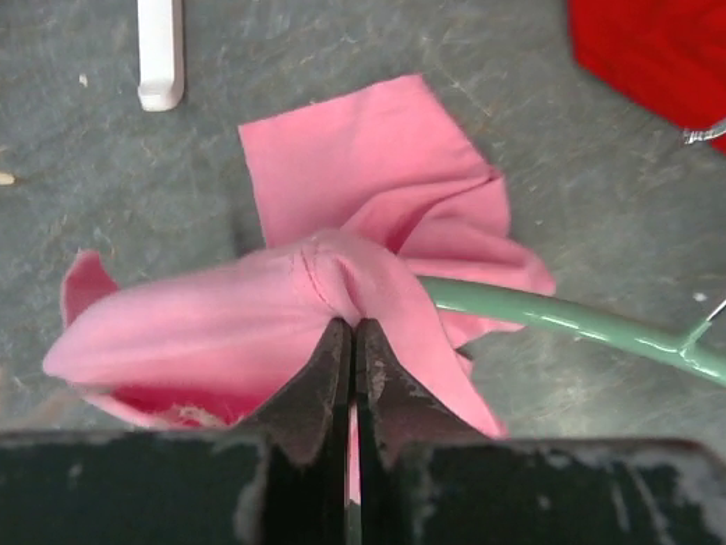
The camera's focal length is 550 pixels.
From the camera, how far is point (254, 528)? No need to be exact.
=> 3 cm
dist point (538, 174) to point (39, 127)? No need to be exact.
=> 43 cm
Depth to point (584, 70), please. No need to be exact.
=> 41 cm
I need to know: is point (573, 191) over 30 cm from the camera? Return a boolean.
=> true
